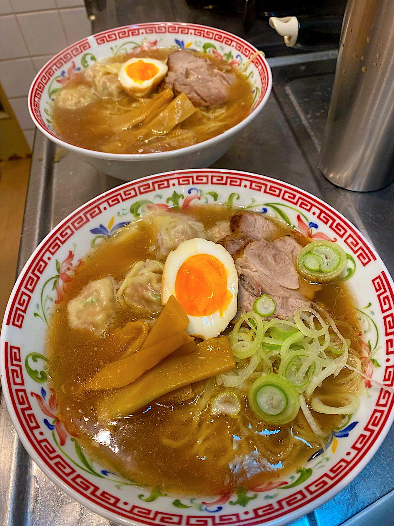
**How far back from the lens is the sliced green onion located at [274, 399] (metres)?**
0.281 metres

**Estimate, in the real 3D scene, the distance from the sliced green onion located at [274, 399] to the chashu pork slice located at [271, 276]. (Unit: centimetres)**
8.2 centimetres

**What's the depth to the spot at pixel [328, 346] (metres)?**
0.301 metres

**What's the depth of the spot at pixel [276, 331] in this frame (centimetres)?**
30.3 centimetres

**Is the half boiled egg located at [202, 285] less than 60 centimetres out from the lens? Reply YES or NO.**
YES

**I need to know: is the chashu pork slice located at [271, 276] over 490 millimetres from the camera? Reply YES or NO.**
NO

